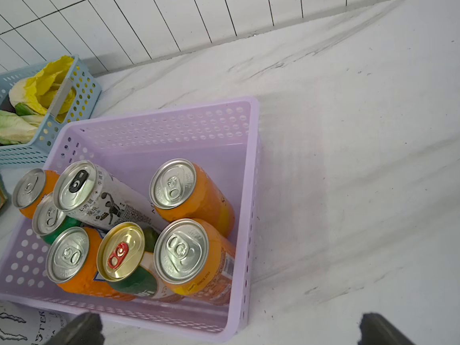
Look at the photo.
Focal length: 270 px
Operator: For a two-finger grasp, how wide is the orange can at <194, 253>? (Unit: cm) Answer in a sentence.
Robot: In reality, the orange can at <194, 253> is 7.4 centimetres wide.
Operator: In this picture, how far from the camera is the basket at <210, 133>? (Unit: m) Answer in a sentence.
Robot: Along the camera's viewing axis, the basket at <210, 133> is 0.408 metres out.
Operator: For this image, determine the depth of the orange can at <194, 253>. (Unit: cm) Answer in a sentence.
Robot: Measured from the camera, the orange can at <194, 253> is 23.4 centimetres away.
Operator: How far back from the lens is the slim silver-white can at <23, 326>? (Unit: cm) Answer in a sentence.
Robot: The distance from the camera to the slim silver-white can at <23, 326> is 32.1 centimetres.
